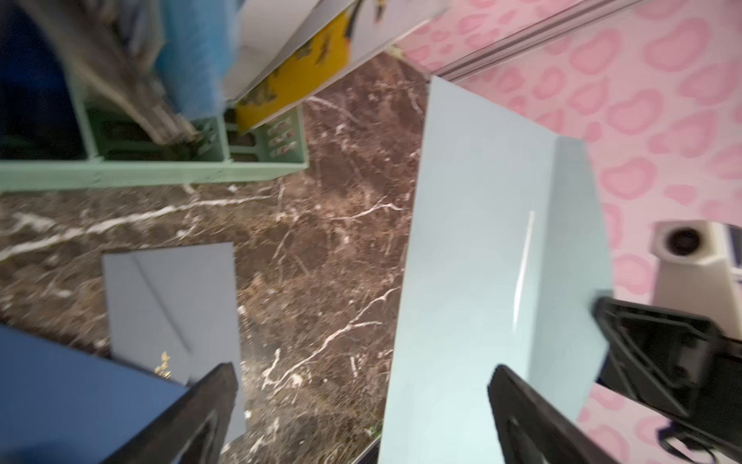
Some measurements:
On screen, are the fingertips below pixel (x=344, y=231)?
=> Yes.
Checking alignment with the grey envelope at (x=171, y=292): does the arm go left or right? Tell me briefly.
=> Pretty sure it's left.
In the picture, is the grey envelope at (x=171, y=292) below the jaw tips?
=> No.
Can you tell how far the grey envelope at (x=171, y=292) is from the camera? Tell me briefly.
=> Its depth is about 264 millimeters.
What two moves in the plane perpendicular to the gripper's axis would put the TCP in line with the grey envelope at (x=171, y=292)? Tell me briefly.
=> It's 194 millimeters to the left and 83 millimeters down.
